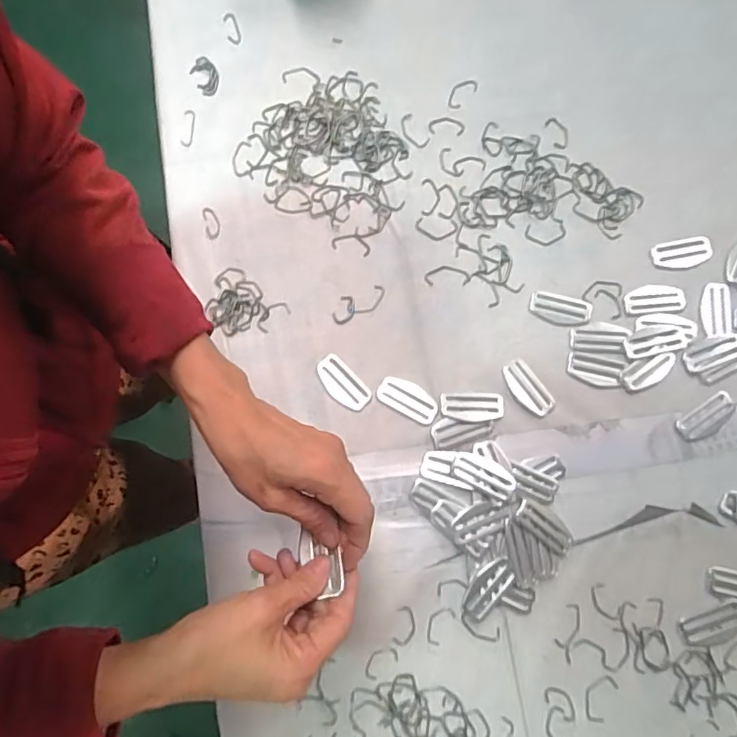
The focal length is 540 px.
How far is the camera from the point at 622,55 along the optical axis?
22.83 inches

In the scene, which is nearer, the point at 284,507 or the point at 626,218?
the point at 284,507

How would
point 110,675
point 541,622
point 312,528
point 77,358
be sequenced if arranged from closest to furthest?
point 110,675 → point 312,528 → point 77,358 → point 541,622

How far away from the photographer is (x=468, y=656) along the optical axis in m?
0.47

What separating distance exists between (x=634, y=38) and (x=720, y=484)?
0.47 metres

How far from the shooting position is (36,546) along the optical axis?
1.574ft

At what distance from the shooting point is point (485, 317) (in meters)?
0.53

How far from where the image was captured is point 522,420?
50.7cm

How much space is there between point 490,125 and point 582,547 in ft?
1.42

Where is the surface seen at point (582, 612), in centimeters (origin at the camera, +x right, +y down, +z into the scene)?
(18.8, 21.4, 47.1)

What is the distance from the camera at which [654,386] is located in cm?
50.9

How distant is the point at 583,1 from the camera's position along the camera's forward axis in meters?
0.59

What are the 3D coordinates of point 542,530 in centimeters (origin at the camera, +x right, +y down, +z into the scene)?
(15.6, 14.5, 48.0)

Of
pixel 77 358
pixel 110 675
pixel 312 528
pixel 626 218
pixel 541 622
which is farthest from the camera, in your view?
pixel 626 218

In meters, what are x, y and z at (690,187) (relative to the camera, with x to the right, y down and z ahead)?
(0.327, -0.184, 0.545)

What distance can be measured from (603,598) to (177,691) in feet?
1.19

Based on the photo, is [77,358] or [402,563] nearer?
[77,358]

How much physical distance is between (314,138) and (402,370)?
267 mm

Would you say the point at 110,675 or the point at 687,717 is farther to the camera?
the point at 687,717

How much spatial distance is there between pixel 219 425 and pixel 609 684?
15.82 inches

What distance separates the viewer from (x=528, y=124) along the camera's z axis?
22.32 inches

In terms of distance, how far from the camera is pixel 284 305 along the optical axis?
0.53 metres

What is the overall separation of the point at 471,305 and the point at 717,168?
0.29 metres
